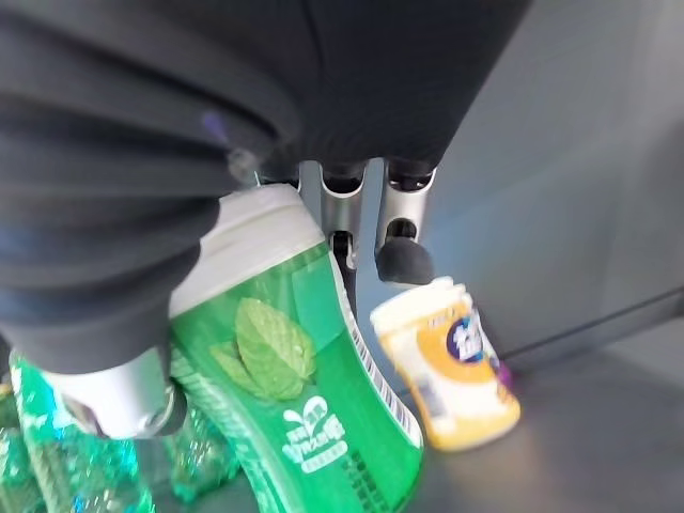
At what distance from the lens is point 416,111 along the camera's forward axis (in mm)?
71

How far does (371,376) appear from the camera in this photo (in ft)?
0.33

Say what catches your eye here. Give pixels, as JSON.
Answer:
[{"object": "small yellow bottle", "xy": [453, 369]}]

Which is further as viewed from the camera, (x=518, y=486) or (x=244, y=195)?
(x=518, y=486)

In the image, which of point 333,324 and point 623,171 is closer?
point 333,324

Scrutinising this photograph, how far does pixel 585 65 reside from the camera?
0.854 ft

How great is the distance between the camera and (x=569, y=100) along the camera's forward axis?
0.875ft

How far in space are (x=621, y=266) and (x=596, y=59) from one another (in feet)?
0.53

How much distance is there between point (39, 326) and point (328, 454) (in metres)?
0.07

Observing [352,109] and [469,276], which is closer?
[352,109]

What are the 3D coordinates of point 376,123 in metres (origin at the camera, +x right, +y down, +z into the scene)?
(0.011, -0.033, 0.073)

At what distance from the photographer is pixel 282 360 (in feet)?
0.29

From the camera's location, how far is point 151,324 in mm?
72

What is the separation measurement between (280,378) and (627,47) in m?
0.35

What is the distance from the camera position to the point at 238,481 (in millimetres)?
275

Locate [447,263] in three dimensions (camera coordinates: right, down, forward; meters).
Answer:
(0.114, -0.009, 0.316)

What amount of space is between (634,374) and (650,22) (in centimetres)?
25.5

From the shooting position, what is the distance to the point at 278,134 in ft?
0.22
